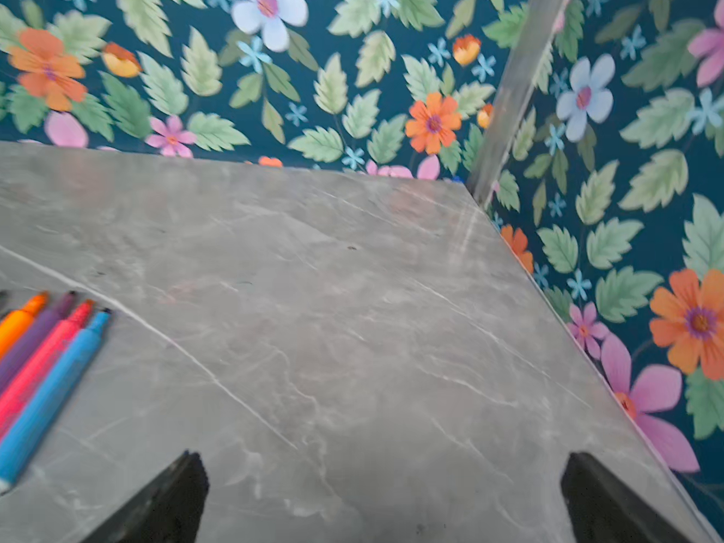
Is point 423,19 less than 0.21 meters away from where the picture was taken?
no

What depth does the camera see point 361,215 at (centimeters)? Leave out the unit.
45.2

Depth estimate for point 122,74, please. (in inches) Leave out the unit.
18.5

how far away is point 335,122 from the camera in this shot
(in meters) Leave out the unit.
0.536

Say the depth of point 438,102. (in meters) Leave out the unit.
0.536

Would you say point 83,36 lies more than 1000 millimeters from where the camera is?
no

